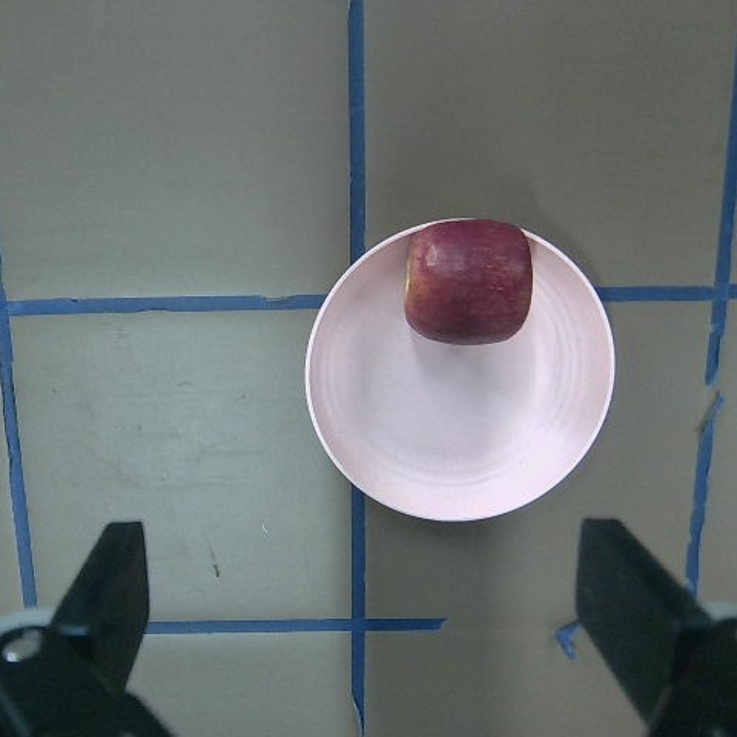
Side of the gripper the plate near x=455, y=433 is on (as seen in the image): right
Along the image's vertical axis, the apple near x=469, y=267 is displaced from the plate near x=455, y=433 in this direction: up.
The correct sideways move for the gripper to line up with the apple near x=469, y=267 is to the right.
